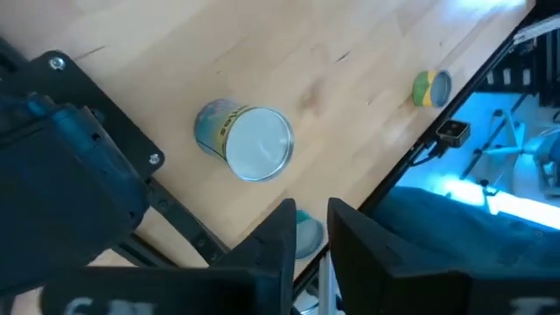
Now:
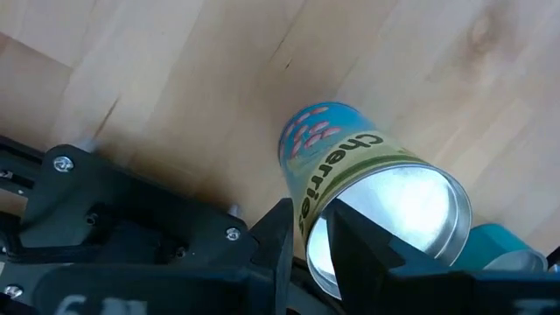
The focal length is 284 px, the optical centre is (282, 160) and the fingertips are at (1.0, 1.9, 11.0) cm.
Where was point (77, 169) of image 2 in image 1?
[64, 73]
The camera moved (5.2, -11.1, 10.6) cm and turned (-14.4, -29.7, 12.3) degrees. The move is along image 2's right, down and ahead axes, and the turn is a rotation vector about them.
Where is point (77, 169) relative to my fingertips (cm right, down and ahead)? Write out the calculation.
Match in image 1: (64, 73)
Lens distortion: small
Corrected for the turn = (64, 73) rotated by (14.4, 29.7, -12.3) degrees = (217, 46)
Shift in x = 217 − 77 = 140 px
Pixels from centre = 217 − 282 = -65 px
Depth = (focal length × move right − pixels from centre × move ahead) / shift = (284 × 5.2 − (-65) × 10.6) / 140 = (1476.8 − (-689)) / 140 = 2165.8 / 140 = 15.5 cm
Right of the camera = (x − centre x) × depth / focal length = (77 − 282) × 15.5 / 284 = -11.2 cm
Down from the camera = (y − centre y) × depth / focal length = (169 − 160) × 15.5 / 284 = 0.5 cm
Offset = (right, down, depth) − fingertips = (-11.2, 0.5, 15.5) − (1.0, 1.9, 11.0) = (-12.2, -1.4, 4.5) cm
Between the fingers? no
